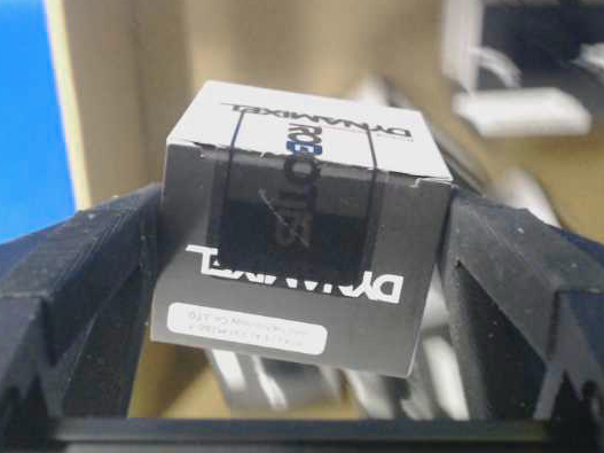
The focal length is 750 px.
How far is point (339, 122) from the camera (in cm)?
16.1
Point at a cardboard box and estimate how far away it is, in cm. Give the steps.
Pixel: (304, 201)
Edge pixels: (162, 208), (436, 248)
Apparent size = sqrt((436 - 162)^2 + (248 - 208)^2) = 277 px
Actual size ≈ 5.4 cm
Depth = focal length * actual size / apparent size = 750 * 5.4 / 277 = 14.6 cm
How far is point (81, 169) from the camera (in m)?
0.291
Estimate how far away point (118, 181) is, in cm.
32.9
